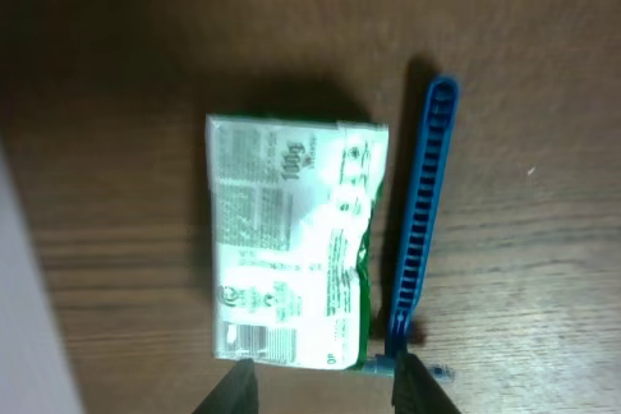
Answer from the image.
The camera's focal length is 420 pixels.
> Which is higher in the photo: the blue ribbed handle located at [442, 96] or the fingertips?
The blue ribbed handle located at [442, 96].
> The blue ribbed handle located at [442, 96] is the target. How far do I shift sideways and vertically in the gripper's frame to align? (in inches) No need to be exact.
Right: 2 in / up: 2 in.
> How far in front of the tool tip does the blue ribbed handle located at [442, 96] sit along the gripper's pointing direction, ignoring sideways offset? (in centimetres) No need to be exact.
8 cm.
